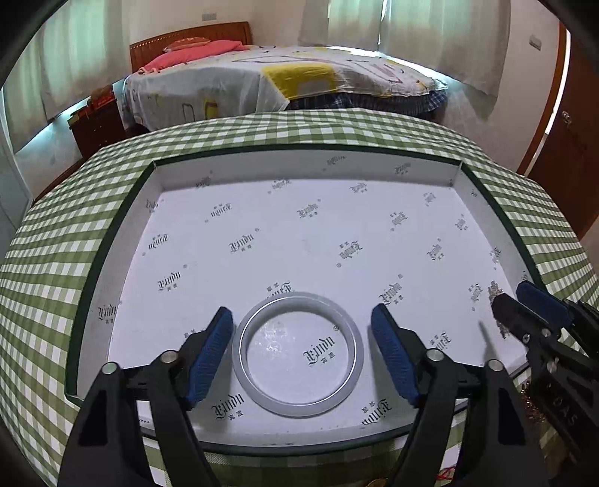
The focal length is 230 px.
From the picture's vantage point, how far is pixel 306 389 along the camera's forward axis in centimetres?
10.5

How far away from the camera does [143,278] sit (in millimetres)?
139

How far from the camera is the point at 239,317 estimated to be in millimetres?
128

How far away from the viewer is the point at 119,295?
12.7cm

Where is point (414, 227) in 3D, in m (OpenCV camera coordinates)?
(0.095, -0.020, 0.179)

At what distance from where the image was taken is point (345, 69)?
485 millimetres

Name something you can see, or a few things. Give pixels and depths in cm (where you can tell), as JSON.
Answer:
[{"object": "shallow white box", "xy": [299, 157], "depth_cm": 19.7}, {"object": "white bangle", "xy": [297, 354]}, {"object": "bed", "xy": [281, 82], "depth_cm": 38.7}]

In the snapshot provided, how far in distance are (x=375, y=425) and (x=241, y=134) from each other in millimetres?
339

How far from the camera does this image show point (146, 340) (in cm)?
11.2

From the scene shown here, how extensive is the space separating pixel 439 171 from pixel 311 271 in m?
0.19

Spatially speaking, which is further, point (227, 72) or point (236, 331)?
point (227, 72)

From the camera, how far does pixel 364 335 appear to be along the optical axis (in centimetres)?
12.4

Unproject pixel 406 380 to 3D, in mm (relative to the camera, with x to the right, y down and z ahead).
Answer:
(37, 46, 66)

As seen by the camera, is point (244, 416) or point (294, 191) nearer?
point (244, 416)

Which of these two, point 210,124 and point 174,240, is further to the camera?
point 210,124

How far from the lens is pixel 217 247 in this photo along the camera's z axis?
0.16m

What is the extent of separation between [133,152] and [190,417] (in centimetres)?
36.6
